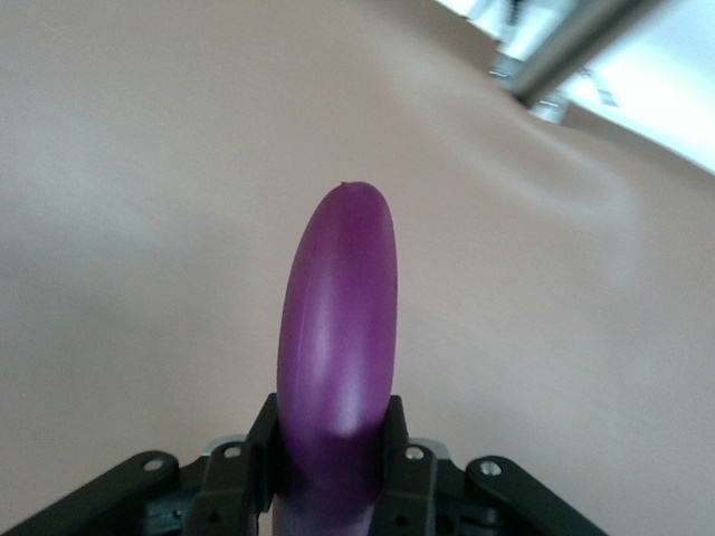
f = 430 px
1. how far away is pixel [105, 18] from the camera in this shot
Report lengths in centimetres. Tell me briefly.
Around 36.5 cm.
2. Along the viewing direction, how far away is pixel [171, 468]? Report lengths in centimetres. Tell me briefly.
Approximately 11.0 cm.
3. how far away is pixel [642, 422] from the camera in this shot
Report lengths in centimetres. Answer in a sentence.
I'd estimate 42.3 cm.
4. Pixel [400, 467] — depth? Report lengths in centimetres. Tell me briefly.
About 11.0 cm from the camera.
